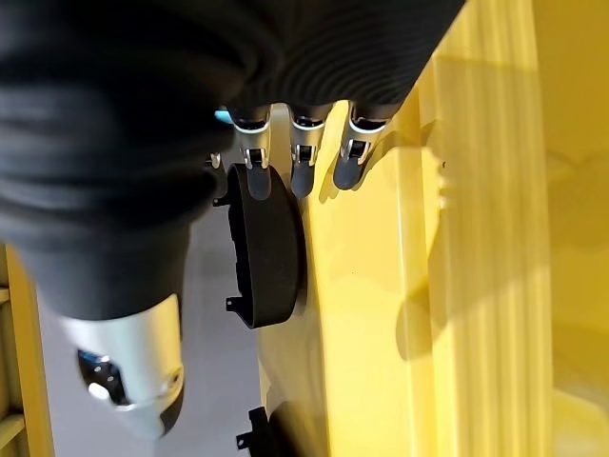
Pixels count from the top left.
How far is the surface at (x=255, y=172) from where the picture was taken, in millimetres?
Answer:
163 mm
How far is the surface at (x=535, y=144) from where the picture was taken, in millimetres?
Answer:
124 mm
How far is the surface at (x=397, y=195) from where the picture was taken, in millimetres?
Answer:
131 mm
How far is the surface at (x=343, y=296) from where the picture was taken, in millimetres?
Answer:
194 mm
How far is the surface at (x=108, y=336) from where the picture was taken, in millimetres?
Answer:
64 mm
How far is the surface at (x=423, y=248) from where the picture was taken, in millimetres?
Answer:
127 mm
